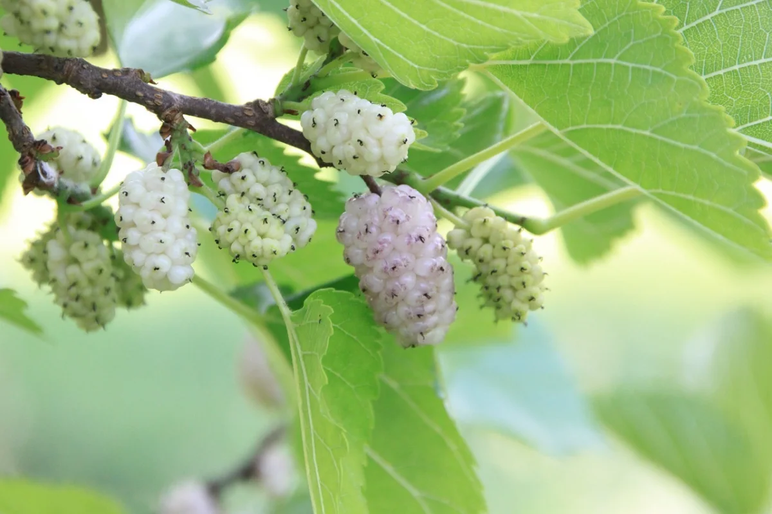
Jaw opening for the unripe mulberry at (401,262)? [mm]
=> ~13 mm.
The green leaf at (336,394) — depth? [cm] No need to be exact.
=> ~15 cm.
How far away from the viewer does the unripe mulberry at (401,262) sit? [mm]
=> ~154 mm.
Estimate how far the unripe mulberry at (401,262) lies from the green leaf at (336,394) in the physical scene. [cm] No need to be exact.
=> ~2 cm.
